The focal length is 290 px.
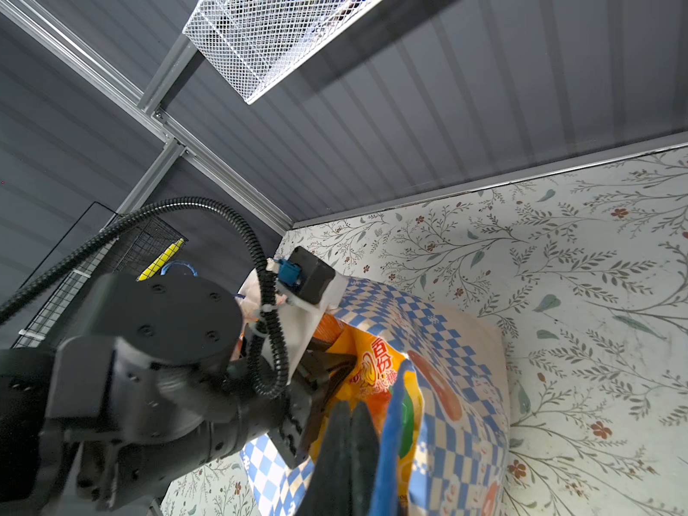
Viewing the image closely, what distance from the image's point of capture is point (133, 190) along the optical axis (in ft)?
2.233

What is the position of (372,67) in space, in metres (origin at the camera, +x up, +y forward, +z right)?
(0.282, 0.449, 0.045)

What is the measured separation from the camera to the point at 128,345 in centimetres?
12.5

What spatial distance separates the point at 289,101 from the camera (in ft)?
1.842

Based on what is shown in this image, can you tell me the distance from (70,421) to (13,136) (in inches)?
28.03

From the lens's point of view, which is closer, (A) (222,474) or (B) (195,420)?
(B) (195,420)

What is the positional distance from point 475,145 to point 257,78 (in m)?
0.370

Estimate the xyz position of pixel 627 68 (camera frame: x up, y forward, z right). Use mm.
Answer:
(218, 341, 348)

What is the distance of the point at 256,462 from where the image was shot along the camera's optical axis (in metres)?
0.279

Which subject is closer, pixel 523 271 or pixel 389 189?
pixel 523 271

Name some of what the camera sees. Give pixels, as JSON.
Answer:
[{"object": "yellow packet", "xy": [378, 357]}, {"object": "cord", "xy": [393, 425]}]

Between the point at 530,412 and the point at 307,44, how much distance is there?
1.513 ft

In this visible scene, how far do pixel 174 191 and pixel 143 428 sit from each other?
740mm

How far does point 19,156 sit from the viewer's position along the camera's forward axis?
563 mm

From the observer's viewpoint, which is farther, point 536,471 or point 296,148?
point 296,148

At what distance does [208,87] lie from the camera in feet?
1.966

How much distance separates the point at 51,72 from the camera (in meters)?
0.599

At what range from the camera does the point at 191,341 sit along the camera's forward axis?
13.9 centimetres
